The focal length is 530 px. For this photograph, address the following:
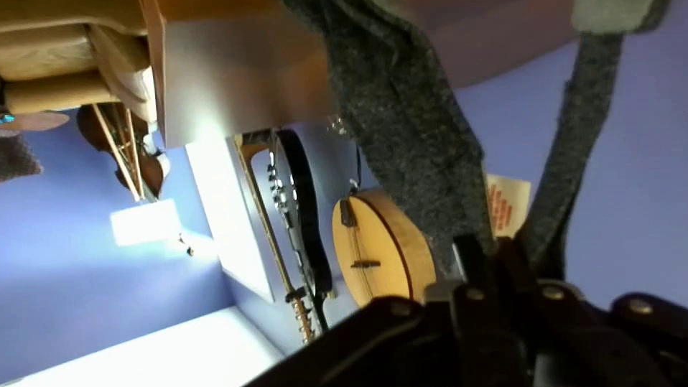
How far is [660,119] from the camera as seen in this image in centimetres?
47.0

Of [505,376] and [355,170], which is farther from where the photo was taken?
[355,170]

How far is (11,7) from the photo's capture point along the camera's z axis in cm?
215.2

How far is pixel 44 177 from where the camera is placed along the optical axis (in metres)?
4.223

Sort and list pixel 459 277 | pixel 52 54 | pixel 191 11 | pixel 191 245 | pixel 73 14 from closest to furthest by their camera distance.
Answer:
pixel 459 277 < pixel 191 11 < pixel 73 14 < pixel 52 54 < pixel 191 245

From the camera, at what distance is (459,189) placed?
163mm

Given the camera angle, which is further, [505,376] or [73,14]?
[73,14]

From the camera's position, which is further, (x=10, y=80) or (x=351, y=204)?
(x=10, y=80)

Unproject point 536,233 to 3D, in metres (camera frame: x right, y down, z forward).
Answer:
(0.057, 0.012, 0.153)

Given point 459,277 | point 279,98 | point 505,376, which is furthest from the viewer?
point 279,98

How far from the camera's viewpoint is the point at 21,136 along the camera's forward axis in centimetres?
406.6

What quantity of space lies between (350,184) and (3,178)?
3.783m

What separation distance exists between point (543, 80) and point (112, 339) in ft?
13.921

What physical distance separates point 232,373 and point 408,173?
2.958 m

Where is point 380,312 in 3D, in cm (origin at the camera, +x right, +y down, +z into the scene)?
(0.8, 2.7, 11.7)

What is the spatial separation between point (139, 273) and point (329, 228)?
3.454 meters

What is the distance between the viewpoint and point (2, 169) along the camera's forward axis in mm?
3916

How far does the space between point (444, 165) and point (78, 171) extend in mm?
4592

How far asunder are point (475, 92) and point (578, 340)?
2.134 ft

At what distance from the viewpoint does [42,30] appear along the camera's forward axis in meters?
2.356

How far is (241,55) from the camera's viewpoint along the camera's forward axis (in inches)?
11.81

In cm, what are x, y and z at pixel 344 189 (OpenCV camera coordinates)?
(0.2, -0.8, 106.2)

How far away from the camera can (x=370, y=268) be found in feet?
3.052
